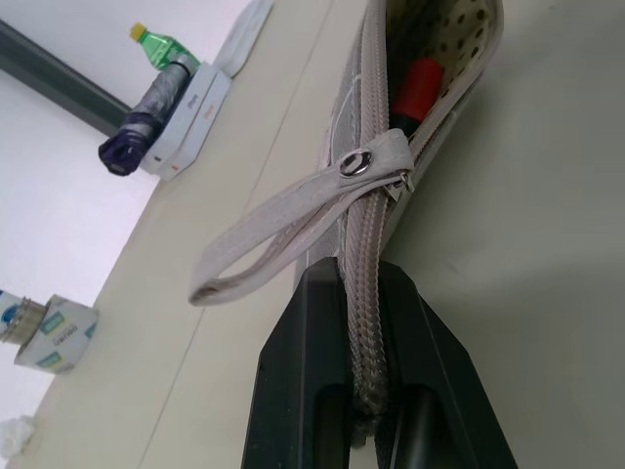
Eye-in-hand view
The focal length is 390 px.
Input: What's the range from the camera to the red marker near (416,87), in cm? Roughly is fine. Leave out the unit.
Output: 13
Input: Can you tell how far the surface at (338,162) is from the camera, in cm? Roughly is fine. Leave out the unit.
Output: 8
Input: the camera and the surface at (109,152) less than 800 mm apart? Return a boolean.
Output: true
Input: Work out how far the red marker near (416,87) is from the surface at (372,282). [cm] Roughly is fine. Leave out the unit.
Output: 9
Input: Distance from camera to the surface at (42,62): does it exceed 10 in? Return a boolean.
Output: true
